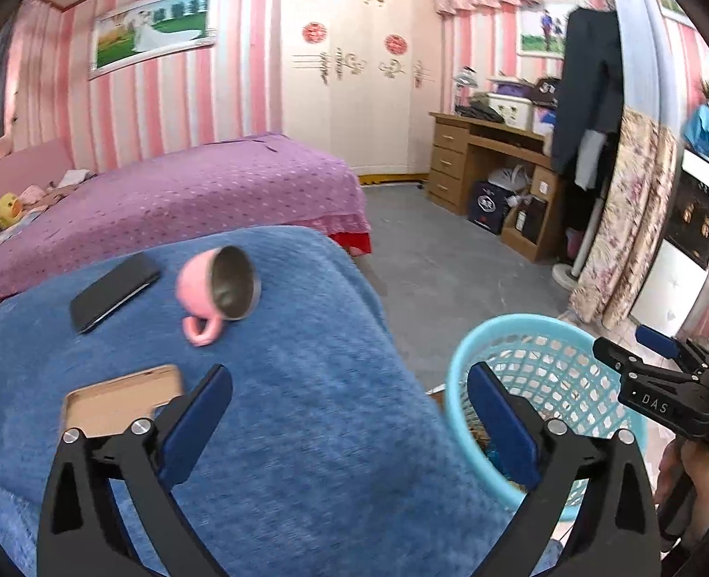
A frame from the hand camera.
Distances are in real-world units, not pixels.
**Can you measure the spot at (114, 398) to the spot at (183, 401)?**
8.4 in

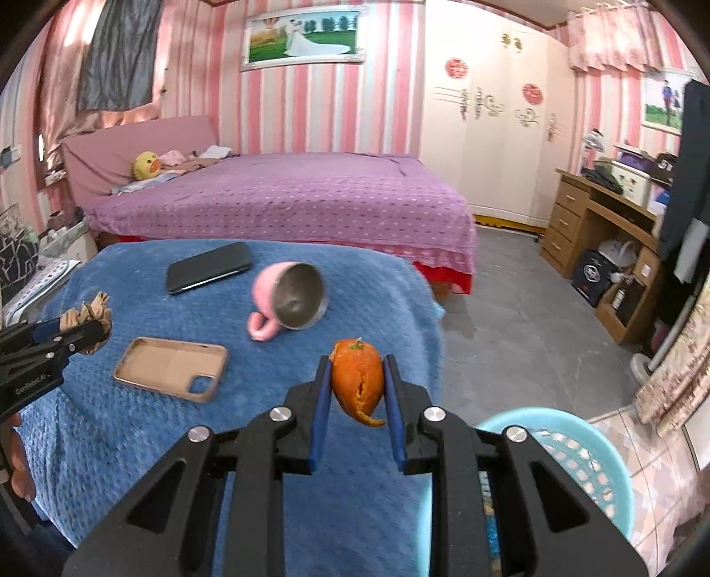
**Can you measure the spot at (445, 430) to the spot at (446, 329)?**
42.9 in

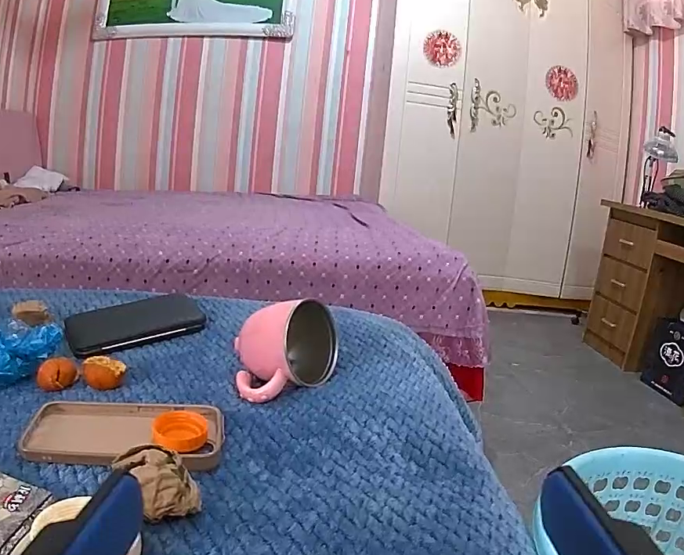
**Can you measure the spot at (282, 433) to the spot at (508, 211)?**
99.5 in

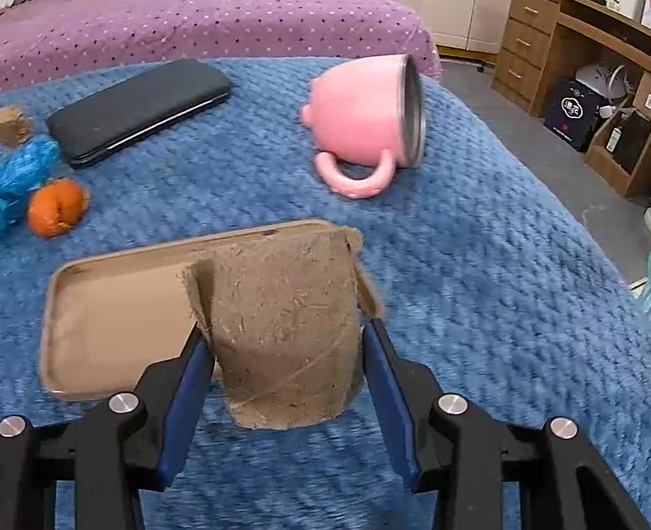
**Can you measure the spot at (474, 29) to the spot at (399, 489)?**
114.8 in

